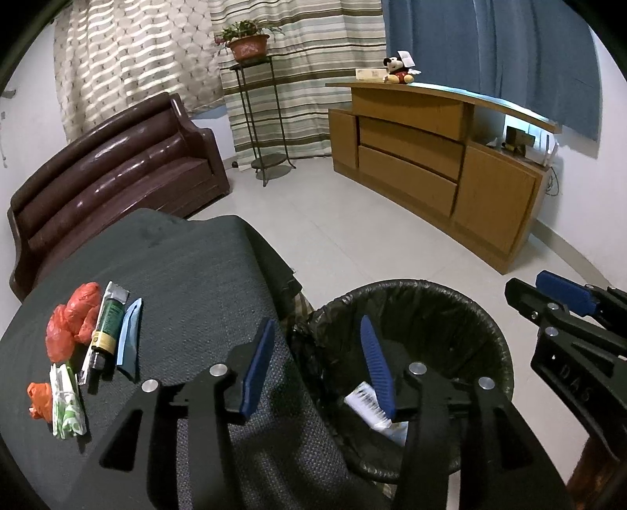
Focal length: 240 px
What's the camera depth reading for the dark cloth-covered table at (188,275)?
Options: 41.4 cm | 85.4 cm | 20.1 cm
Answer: 20.1 cm
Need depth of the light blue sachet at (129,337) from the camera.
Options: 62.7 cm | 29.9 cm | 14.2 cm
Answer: 14.2 cm
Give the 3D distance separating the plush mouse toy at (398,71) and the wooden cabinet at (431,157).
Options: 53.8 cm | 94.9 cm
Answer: 53.8 cm
